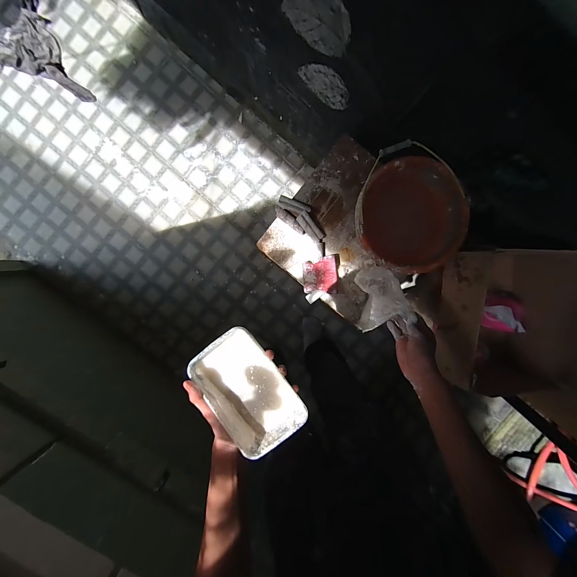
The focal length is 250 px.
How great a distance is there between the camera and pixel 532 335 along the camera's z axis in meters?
0.653

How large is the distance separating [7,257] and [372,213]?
1.578m

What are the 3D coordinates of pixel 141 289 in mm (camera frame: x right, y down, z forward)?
(-712, 3, 1193)

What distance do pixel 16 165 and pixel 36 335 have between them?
0.811 m

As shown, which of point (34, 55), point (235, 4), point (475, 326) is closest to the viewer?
point (475, 326)

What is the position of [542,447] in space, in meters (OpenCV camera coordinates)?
(0.737, 0.461, 0.717)

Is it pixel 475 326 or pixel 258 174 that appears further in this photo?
pixel 258 174

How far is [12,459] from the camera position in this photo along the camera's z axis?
58.9 centimetres

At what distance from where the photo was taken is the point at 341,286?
0.794 meters

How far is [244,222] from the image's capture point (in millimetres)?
1186

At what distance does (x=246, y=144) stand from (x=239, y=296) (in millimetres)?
718

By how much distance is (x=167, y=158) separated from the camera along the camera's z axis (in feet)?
3.745

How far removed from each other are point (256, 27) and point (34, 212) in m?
1.202

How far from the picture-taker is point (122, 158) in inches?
44.56

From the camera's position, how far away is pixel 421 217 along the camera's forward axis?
0.639 m

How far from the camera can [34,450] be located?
62.8 cm

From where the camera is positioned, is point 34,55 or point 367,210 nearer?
point 367,210

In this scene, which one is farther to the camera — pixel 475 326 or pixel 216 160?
pixel 216 160

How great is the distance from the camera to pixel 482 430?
77.6 cm

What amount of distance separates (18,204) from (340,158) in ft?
4.663

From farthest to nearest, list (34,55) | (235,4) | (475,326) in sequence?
(34,55)
(235,4)
(475,326)

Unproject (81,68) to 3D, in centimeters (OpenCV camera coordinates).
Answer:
(-90.8, -96.2, 108.0)

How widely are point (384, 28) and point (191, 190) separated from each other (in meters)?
0.942
